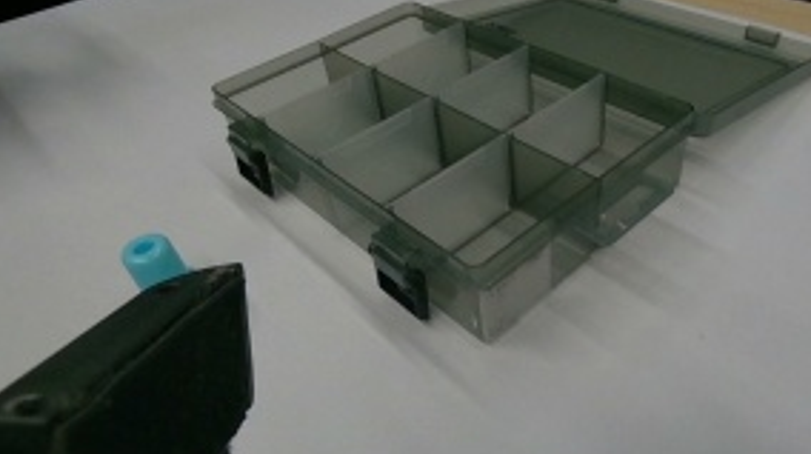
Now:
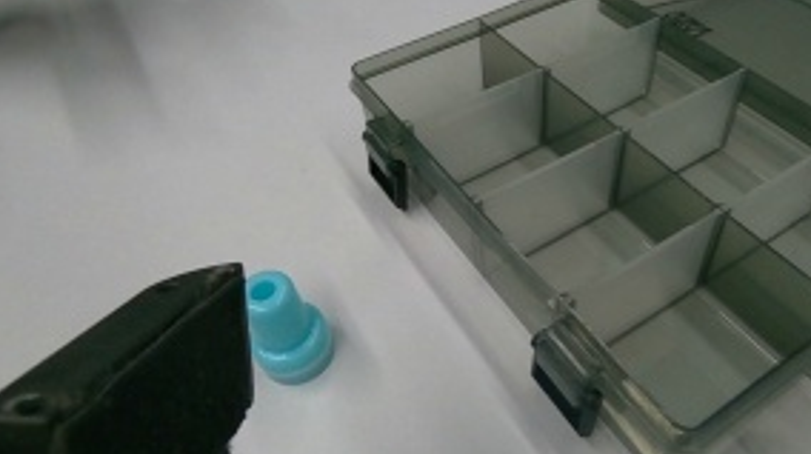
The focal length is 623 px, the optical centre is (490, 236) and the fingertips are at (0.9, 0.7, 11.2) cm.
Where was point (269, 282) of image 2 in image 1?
[149, 241]
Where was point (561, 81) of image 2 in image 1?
[385, 73]
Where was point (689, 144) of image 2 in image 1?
[501, 110]
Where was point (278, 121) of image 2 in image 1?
[157, 151]
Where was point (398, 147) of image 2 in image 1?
[256, 140]
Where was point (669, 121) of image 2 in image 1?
[473, 89]
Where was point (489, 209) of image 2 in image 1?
[328, 162]
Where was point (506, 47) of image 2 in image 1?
[344, 59]
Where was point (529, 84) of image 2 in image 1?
[361, 80]
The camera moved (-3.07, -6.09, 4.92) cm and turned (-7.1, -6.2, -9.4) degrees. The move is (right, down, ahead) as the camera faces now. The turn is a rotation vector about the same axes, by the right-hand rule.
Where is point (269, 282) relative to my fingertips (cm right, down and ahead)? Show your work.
Match in image 1: (149, 241)
Lens distortion: small
Corrected for the turn = (149, 241) rotated by (7.1, 6.2, 9.4) degrees = (238, 117)
Disparity in y = 117 - 282 = -165 px
Pixels from centre = 117 - 236 = -119 px
Depth = (focal length × move down - pixels from centre × move ahead) / disparity = (623 × (-6.09) - (-119) × 4.92) / (-165) = (-3794.07 - (-585.48)) / (-165) = -3208.59 / (-165) = 19.4 cm
Right of the camera = (x - centre x) × depth / focal length = (269 - 490) × 19.4 / 623 = -6.9 cm
Down from the camera = (y - centre y) × depth / focal length = (282 - 236) × 19.4 / 623 = 1.4 cm
From the fingertips = (right, down, depth) - fingertips = (-6.9, 1.4, 19.4) - (0.9, 0.7, 11.2) = (-7.8, 0.7, 8.2) cm
Would the fingertips close on that exact spot? no
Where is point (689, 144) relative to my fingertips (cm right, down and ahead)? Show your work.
Match in image 1: (501, 110)
Lens distortion: small
Corrected for the turn = (501, 110) rotated by (7.1, 6.2, 9.4) degrees = (598, 35)
Disparity in y = 35 - 144 = -109 px
Pixels from centre = 35 - 236 = -201 px
Depth = (focal length × move down - pixels from centre × move ahead) / disparity = (623 × (-6.09) - (-201) × 4.92) / (-109) = (-3794.07 - (-988.92)) / (-109) = -2805.15 / (-109) = 25.7 cm
Right of the camera = (x - centre x) × depth / focal length = (689 - 490) × 25.7 / 623 = 8.2 cm
Down from the camera = (y - centre y) × depth / focal length = (144 - 236) × 25.7 / 623 = -3.8 cm
From the fingertips = (right, down, depth) - fingertips = (8.2, -3.8, 25.7) - (0.9, 0.7, 11.2) = (7.3, -4.5, 14.5) cm
Would the fingertips close on that exact spot? no
